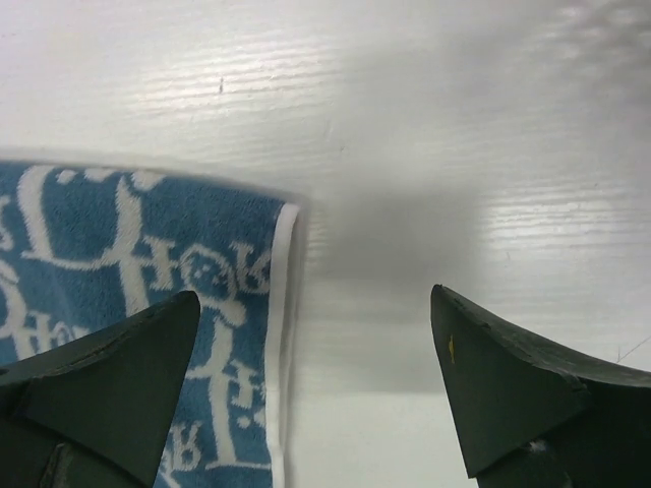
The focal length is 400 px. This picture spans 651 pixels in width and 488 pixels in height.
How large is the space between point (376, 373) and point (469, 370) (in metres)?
0.08

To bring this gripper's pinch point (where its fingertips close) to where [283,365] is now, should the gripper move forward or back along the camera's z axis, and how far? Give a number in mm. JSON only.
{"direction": "forward", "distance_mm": 40}

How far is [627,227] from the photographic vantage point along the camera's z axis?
144mm

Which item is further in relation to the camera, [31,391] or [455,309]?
[455,309]

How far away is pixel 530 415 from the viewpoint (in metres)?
0.08

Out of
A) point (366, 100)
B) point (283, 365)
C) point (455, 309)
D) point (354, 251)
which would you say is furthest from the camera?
point (283, 365)

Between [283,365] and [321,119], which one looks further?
[283,365]

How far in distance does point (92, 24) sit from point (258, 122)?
0.07 metres

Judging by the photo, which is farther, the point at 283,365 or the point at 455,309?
the point at 283,365

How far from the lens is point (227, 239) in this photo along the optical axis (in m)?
0.16

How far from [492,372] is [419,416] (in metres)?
0.11

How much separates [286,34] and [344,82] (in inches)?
1.02

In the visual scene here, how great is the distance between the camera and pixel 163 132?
15.8 centimetres

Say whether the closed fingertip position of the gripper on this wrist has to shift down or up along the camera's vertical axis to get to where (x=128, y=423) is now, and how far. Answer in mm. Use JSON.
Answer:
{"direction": "down", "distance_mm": 24}

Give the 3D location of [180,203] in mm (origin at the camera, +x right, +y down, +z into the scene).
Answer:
(-60, -18, 163)

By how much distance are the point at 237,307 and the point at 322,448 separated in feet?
0.29

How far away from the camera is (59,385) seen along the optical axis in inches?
2.86

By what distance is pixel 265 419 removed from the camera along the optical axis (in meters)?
0.20

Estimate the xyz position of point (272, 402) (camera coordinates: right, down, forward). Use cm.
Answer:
(-2.7, 7.6, 19.6)

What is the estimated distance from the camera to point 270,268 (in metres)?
0.17

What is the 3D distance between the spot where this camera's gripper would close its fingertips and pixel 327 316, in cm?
3.0

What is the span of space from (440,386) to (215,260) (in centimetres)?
11.5

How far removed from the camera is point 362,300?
17.1 centimetres

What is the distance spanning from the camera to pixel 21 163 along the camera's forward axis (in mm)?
172

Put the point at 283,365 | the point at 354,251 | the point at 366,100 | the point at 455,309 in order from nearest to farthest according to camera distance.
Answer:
the point at 455,309, the point at 366,100, the point at 354,251, the point at 283,365

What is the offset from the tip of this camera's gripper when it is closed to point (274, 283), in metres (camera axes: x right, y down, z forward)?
(-0.017, -0.004, 0.021)

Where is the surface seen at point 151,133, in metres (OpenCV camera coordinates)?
(-0.070, -0.045, 0.159)
